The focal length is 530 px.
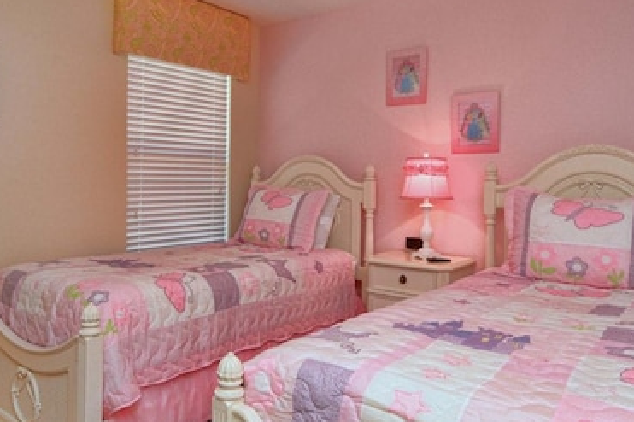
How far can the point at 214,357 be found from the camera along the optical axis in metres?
2.33

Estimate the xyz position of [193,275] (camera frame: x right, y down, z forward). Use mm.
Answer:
(-542, 280, 2319)

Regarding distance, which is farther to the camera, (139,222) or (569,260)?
(139,222)

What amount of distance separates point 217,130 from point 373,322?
8.20ft

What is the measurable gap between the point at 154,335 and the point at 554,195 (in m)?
2.03

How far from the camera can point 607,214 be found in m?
2.31

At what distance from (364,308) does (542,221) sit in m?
1.26

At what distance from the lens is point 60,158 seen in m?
2.90

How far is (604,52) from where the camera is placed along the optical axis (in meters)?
2.72

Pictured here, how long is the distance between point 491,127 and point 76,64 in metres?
2.40

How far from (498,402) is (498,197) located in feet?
6.49

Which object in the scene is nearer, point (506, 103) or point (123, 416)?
point (123, 416)

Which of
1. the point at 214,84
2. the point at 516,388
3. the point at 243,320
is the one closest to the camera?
the point at 516,388

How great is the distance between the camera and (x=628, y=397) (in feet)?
3.73

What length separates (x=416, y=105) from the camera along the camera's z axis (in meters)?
3.33

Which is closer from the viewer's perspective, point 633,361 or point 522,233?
point 633,361

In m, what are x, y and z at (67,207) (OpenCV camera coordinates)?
(-1.42, -0.02, 2.95)

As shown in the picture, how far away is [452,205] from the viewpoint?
3.21 m

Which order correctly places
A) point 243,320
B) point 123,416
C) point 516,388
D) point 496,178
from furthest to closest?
point 496,178 > point 243,320 > point 123,416 > point 516,388

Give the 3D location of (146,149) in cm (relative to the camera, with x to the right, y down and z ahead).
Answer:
(-110, -40, 334)

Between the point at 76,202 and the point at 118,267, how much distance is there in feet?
2.45

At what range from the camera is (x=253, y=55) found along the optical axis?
4015 millimetres

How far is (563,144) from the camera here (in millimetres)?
2859
